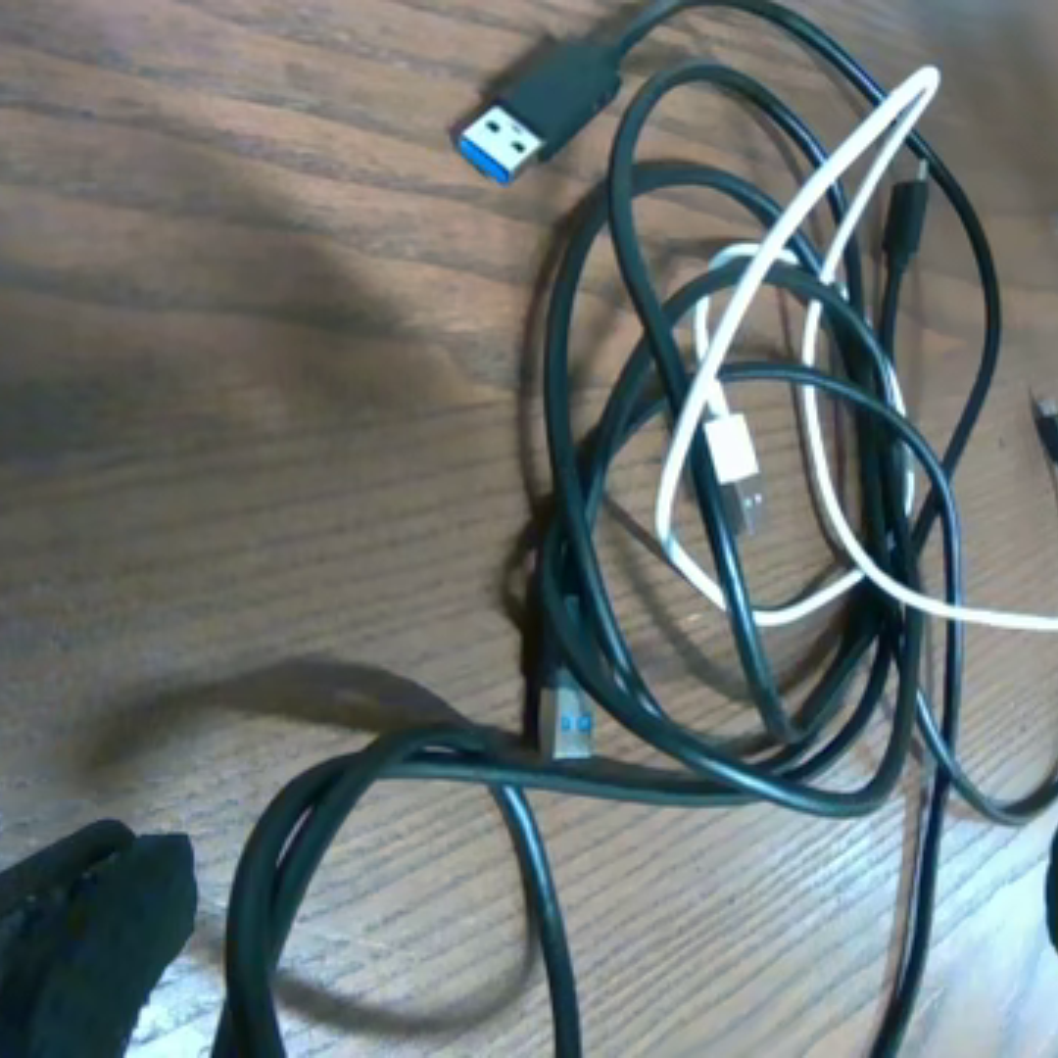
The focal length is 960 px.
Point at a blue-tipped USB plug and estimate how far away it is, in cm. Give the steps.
Position in the image: (551, 101)
Opposite edges: (515, 78), (568, 136)
Size in pixels = sqrt((568 - 515)^2 + (136 - 78)^2) = 79 px
Actual size: about 1.5 cm
Depth = focal length * actual size / size in pixels = 960 * 1.5 / 79 = 18.2 cm
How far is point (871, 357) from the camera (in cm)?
24.9
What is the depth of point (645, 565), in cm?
20.5
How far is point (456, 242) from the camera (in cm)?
18.0
